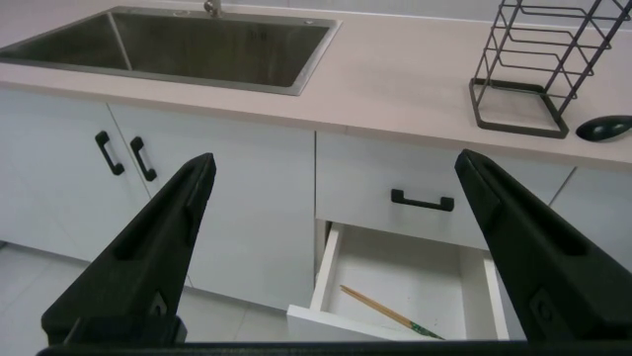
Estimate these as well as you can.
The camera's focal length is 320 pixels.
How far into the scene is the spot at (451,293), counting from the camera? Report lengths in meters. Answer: 0.729 m
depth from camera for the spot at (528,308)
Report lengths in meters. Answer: 0.089 m
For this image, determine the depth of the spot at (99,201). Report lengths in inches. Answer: 31.3 in
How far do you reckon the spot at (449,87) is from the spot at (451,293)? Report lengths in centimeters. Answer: 44.8 cm
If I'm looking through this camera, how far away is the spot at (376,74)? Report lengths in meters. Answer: 0.621 m
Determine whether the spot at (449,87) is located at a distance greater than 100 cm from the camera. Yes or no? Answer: no
